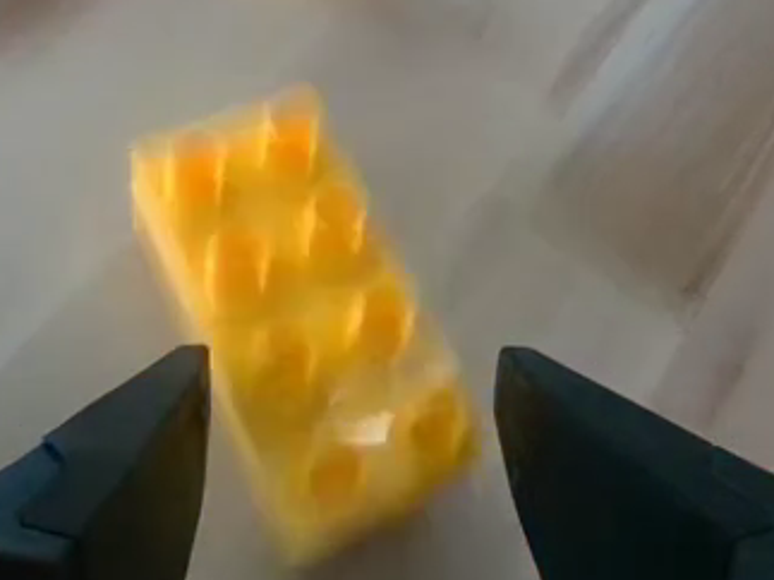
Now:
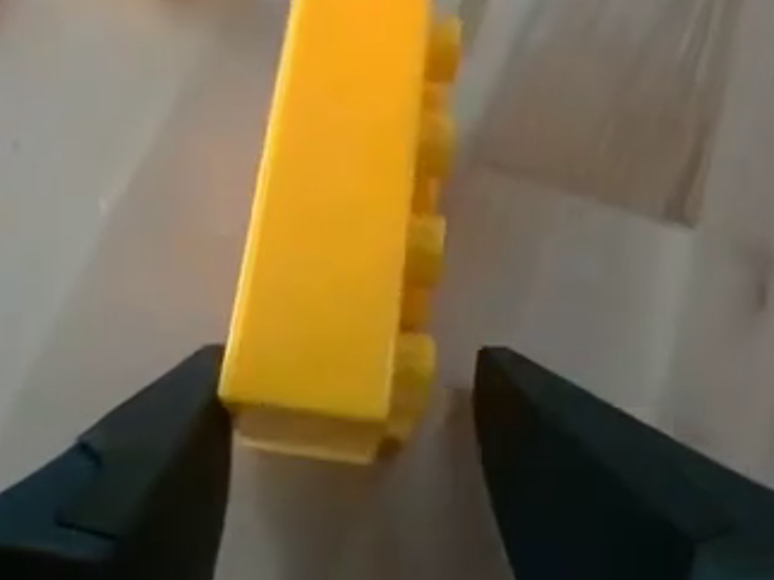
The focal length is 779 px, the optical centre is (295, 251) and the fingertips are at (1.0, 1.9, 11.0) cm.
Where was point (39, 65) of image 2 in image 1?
out of view
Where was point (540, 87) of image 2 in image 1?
[592, 183]
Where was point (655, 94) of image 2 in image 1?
[687, 212]
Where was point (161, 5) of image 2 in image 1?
out of view
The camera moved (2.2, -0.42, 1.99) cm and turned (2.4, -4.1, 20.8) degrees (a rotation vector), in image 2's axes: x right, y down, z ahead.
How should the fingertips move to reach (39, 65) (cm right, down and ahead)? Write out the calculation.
Same point in image 1: out of view, so can't triangulate
Estimated depth ≈ 14.6 cm
Right of the camera = (x - centre x) · depth / focal length = (39 - 295) · 14.6 / 779 = -4.8 cm
Down from the camera = (y - centre y) · depth / focal length = (65 - 251) · 14.6 / 779 = -3.5 cm
Offset = (right, down, depth) - fingertips = (-4.8, -3.5, 14.6) - (1.0, 1.9, 11.0) = (-5.8, -5.4, 3.6) cm
Would closing now pinch that exact spot? no
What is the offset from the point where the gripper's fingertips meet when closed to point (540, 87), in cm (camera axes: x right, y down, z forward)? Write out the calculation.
Same point in image 1: (592, 183)
Lens distortion: small
Without the rotation = (592, 183) rotated by (-2.4, 4.1, -20.8) degrees = (615, 100)
Disparity in x = 615 - 540 = 75 px
Pixels from centre = 615 - 295 = 320 px
Depth = (focal length · move right - pixels from centre · move ahead) / disparity = (779 · 2.2 - 320 · 1.99) / 75 = (1713.8 - 636.8) / 75 = 1077 / 75 = 14.4 cm
Right of the camera = (x - centre x) · depth / focal length = (540 - 295) · 14.4 / 779 = 4.5 cm
Down from the camera = (y - centre y) · depth / focal length = (87 - 251) · 14.4 / 779 = -3.0 cm
Offset = (right, down, depth) - fingertips = (4.5, -3.0, 14.4) - (1.0, 1.9, 11.0) = (3.5, -4.9, 3.4) cm
Would closing now pinch that exact spot? no
